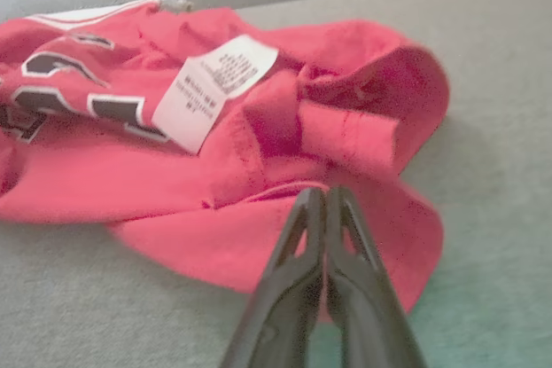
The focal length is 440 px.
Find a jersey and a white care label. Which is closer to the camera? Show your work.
Jersey: at (30, 97), depth ≈ 20.4 cm
White care label: at (219, 74), depth ≈ 18.0 cm
Compare the depths: 18.0 < 20.4
Closer: white care label
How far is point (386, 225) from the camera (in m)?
0.14
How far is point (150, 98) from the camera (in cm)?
19.1
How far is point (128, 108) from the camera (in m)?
0.19
